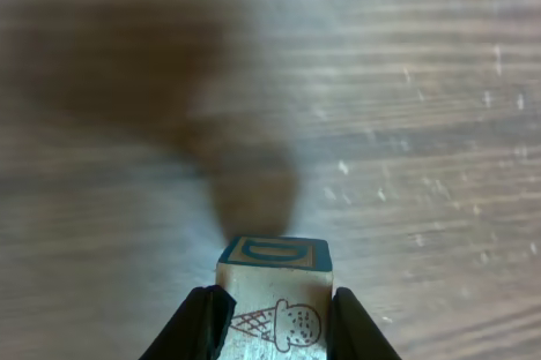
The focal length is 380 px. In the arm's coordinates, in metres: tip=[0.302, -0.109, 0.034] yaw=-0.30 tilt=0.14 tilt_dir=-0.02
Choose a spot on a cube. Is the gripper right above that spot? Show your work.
Cube: pixel (274, 308)
Going straight down, the gripper lands at: (258, 310)
Gap right in the picture: about 0.004 m
Gap up in the picture: about 0.002 m
Picture right, in the arm's axes = (cos(yaw), sin(yaw)) = (cos(-0.30), sin(-0.30)) = (0.955, -0.296)
Picture up, in the arm's axes = (-sin(yaw), cos(yaw)) = (0.296, 0.955)
Move = gap right * picture right + gap up * picture up = 0.004 * (0.955, -0.296) + 0.002 * (0.296, 0.955) = (0.004, 0.001) m
Target = tip + move = (0.302, -0.109) + (0.004, 0.001) = (0.306, -0.108) m
Length of the move = sqrt(0.004^2 + 0.001^2) = 0.004 m
Lined up (within 0.02 m)? 0.004 < 0.02, so yes
